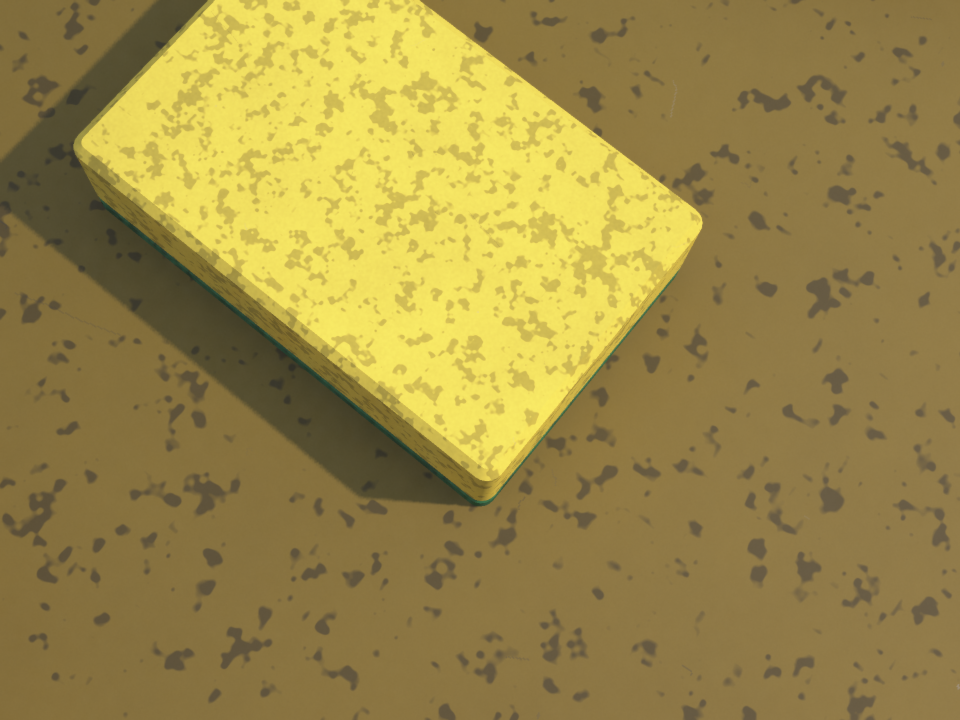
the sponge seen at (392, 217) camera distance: 31.4 centimeters
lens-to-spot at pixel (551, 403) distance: 30.6 centimeters
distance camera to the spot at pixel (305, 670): 32.3 centimeters
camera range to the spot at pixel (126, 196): 31.5 centimeters
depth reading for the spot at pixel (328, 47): 32.3 centimeters
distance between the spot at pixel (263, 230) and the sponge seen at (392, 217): 2.6 centimeters
